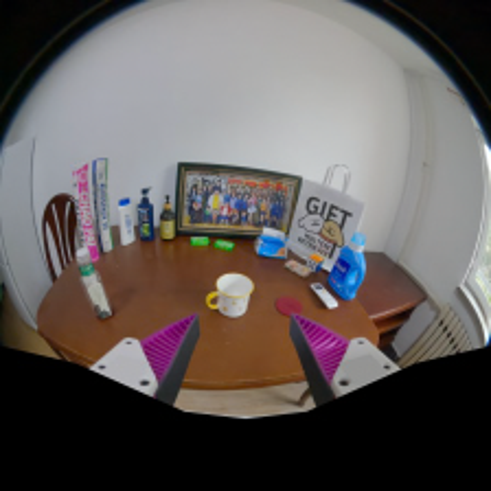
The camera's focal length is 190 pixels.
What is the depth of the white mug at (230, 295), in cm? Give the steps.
Actual size: about 12.3 cm
Edge pixels: (222, 313), (241, 274)
Size in pixels = sqrt((241 - 222)^2 + (313 - 274)^2) = 43 px
Depth = focal length * actual size / size in pixels = 190 * 12.3 / 43 = 54.3 cm
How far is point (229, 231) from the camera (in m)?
0.92
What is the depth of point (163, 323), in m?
0.44
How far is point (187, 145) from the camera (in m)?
0.78
